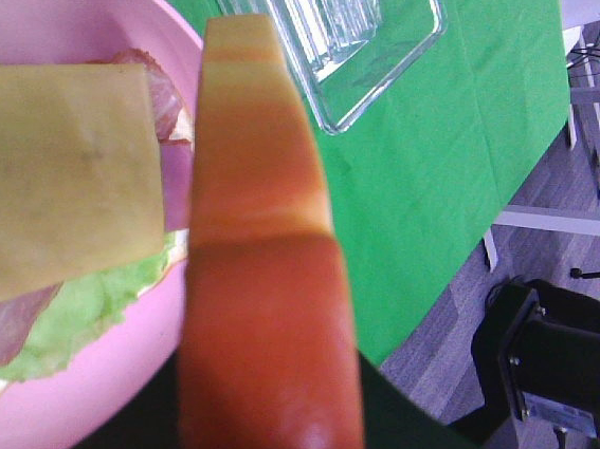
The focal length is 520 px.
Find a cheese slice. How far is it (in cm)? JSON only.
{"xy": [43, 189], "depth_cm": 18.9}
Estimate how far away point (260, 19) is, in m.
0.140
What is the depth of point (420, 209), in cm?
42.1
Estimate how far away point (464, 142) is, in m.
0.458
